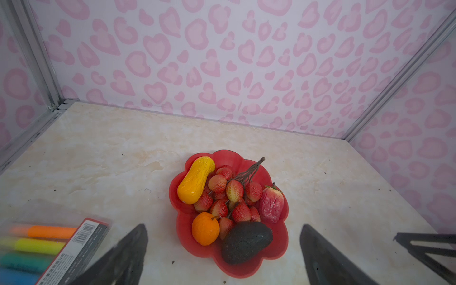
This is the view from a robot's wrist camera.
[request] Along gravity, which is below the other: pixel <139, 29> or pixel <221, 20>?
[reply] Pixel <139, 29>
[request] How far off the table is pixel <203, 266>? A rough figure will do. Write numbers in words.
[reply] Zero millimetres
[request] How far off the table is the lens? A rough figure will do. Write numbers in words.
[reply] Three hundred thirty-two millimetres
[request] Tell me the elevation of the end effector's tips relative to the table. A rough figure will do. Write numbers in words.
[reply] Two hundred thirty-six millimetres
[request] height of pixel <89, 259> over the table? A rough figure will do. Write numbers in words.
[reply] Zero millimetres
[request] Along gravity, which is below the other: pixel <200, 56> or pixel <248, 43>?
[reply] Pixel <200, 56>
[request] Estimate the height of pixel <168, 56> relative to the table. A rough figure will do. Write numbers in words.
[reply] One hundred sixty-nine millimetres
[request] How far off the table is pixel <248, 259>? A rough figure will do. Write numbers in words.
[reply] Forty-four millimetres
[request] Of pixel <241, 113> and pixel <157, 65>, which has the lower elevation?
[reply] Pixel <241, 113>
